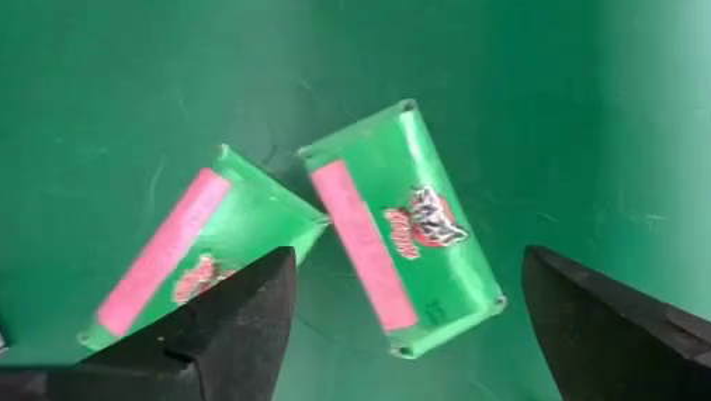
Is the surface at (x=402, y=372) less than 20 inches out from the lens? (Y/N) Y
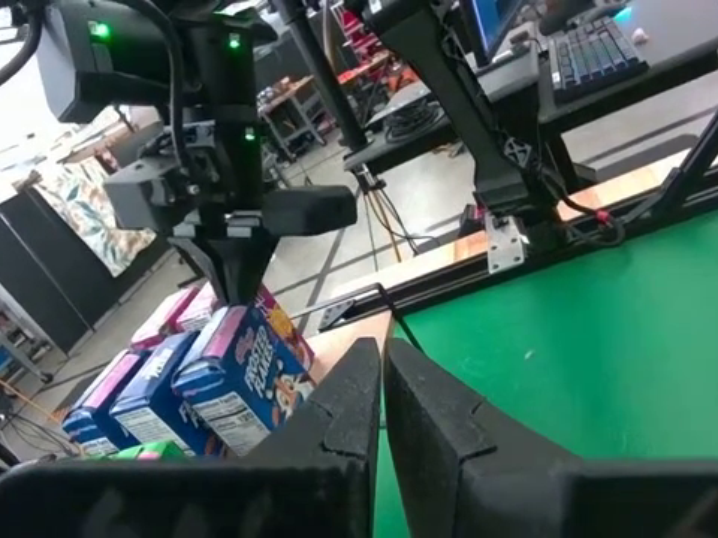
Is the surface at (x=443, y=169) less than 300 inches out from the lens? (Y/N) Y
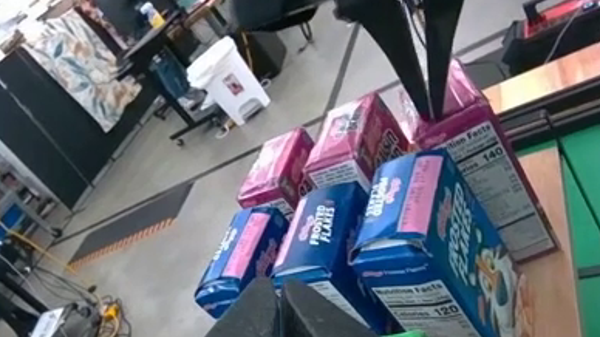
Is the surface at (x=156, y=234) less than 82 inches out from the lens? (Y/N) N
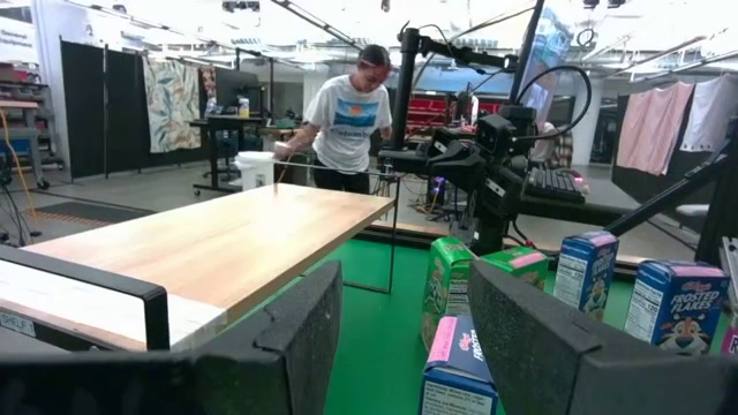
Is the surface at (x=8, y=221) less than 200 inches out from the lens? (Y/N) Y
